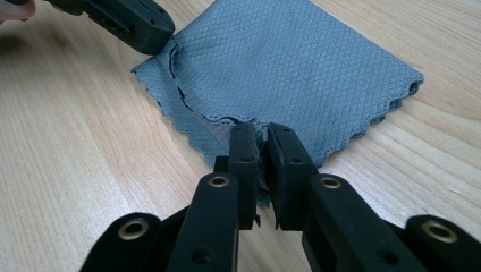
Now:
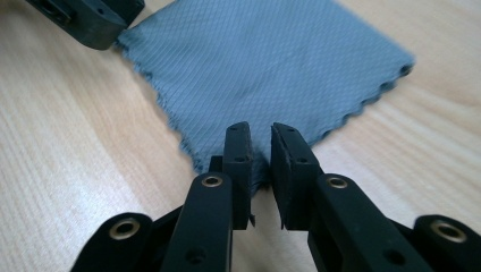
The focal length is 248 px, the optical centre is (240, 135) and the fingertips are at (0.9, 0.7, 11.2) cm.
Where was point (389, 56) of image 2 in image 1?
[397, 73]
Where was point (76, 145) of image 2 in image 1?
[89, 173]
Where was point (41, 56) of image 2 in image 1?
[63, 91]
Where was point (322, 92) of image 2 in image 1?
[329, 112]
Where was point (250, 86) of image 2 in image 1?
[256, 110]
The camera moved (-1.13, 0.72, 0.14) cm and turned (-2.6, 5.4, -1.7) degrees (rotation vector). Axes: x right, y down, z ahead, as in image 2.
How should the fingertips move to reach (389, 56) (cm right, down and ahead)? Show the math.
Same point in image 1: (397, 73)
Lens distortion: small
Corrected for the turn = (397, 73) rotated by (2.6, -5.4, 1.7) degrees = (369, 69)
Parallax in x = 369 - 389 = -20 px
Pixels from centre = 369 - 240 = 129 px
Depth = (focal length · move right - pixels from centre · move ahead) / parallax = (248 · (-1.13) - 129 · 0.14) / (-20) = (-280.24 - 18.06) / (-20) = -298.3 / (-20) = 14.9 cm
Right of the camera ≈ 9.1 cm
Down from the camera ≈ -4.8 cm
From the fingertips = (right, down, depth) - fingertips = (9.1, -4.8, 14.9) - (0.9, 0.7, 11.2) = (8.2, -5.5, 3.7) cm
Between the fingers? no
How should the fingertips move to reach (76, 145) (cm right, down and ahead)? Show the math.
Same point in image 1: (89, 173)
Lens distortion: small
Corrected for the turn = (89, 173) rotated by (2.6, -5.4, 1.7) degrees = (55, 159)
Parallax in x = 55 - 76 = -21 px
Pixels from centre = 55 - 240 = -185 px
Depth = (focal length · move right - pixels from centre · move ahead) / parallax = (248 · (-1.13) - (-185) · 0.14) / (-21) = (-280.24 - (-25.9)) / (-21) = -254.34 / (-21) = 12.1 cm
Right of the camera = (x - centre x) · depth / focal length = (76 - 240) · 12.1 / 248 = -8.0 cm
Down from the camera = (y - centre y) · depth / focal length = (145 - 135) · 12.1 / 248 = 0.5 cm
From the fingertips = (right, down, depth) - fingertips = (-8.0, 0.5, 12.1) - (0.9, 0.7, 11.2) = (-8.9, -0.2, 0.9) cm
Between the fingers? no
